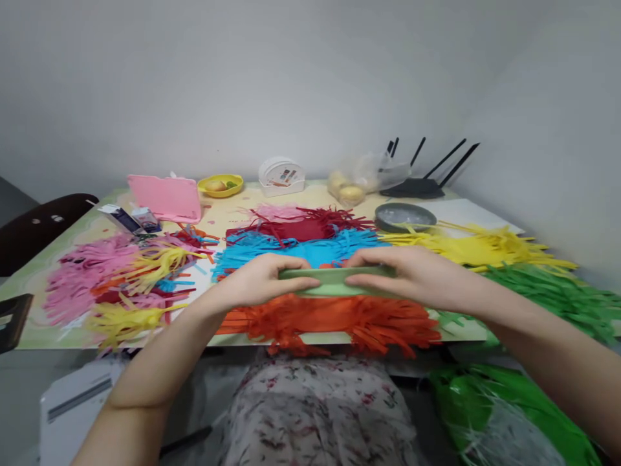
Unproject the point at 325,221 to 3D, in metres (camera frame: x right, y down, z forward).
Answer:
(0.044, -0.050, 0.678)

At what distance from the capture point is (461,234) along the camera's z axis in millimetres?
683

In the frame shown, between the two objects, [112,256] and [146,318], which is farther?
[112,256]

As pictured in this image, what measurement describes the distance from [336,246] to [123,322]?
527 mm

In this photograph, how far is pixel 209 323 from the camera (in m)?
0.208

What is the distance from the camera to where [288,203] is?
756 millimetres

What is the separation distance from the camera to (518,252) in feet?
2.166

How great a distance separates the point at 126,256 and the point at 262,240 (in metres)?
0.377

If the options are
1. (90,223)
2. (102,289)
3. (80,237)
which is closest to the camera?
(102,289)

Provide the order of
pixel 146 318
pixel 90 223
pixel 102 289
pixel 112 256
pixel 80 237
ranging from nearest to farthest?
pixel 146 318 < pixel 102 289 < pixel 112 256 < pixel 80 237 < pixel 90 223

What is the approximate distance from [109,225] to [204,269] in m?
0.482

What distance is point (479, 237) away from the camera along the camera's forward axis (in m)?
0.686

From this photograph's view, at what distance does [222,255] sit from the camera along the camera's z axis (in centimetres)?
54.7

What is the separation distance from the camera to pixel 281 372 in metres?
0.507

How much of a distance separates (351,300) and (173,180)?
26.23 inches

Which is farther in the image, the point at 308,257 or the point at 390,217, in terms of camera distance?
the point at 390,217

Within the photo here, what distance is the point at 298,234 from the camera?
0.631m

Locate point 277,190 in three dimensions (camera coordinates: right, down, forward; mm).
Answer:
(-139, -233, 851)

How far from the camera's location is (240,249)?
55.0 cm

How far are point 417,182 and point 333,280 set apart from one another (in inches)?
32.61

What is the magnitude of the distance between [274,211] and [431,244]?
1.567 feet

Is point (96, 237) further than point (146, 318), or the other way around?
point (96, 237)

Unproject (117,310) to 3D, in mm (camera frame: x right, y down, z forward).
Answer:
(-399, 216, 357)
